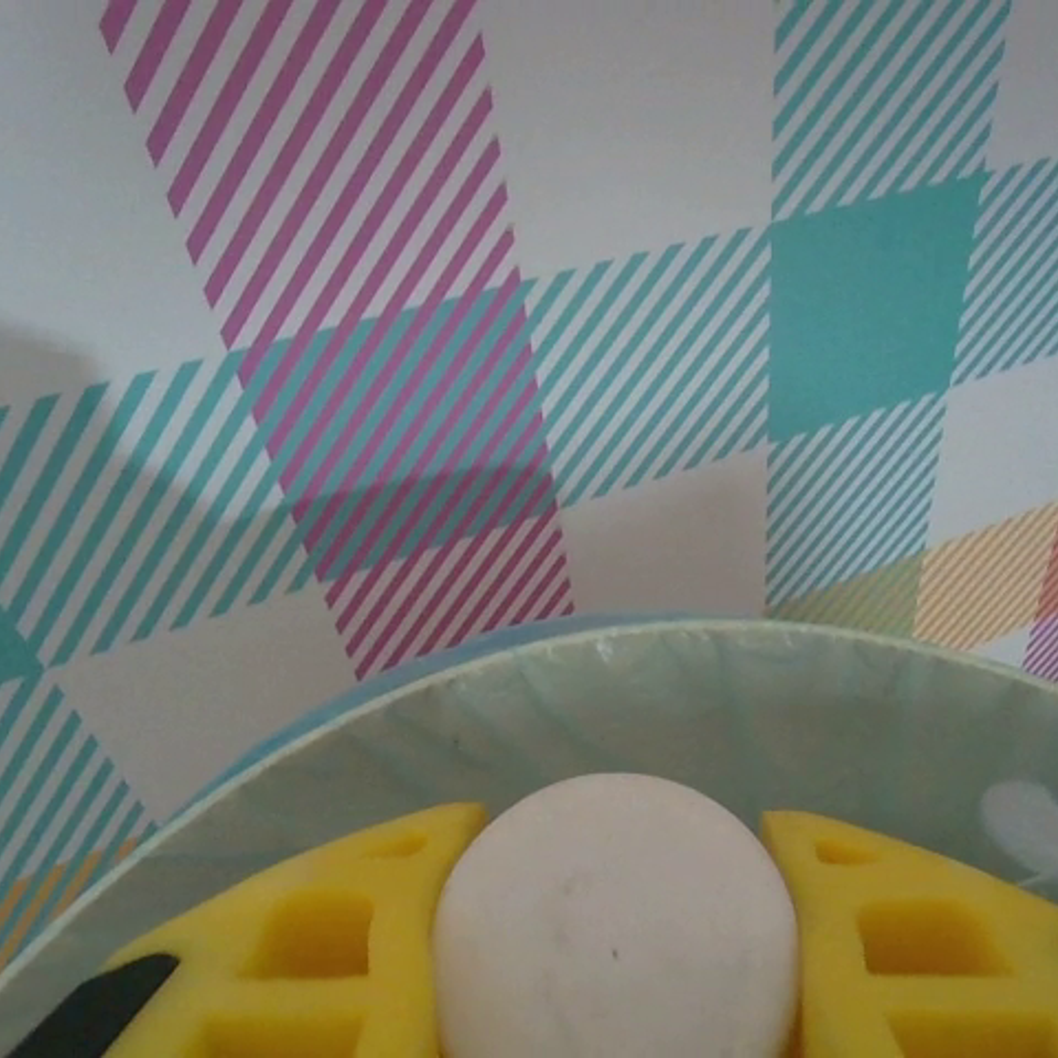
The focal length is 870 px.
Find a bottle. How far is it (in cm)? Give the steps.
Pixel: (611, 918)
Edge pixels: (437, 915), (794, 915)
Size in the image = 794 - 437 = 357 px
Physical size ~ 3.0 cm
Depth = focal length * physical size / size in the image = 870 * 3.0 / 357 = 7.3 cm
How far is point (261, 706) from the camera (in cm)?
31.3
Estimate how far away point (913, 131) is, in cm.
28.8
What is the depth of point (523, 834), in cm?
7.9
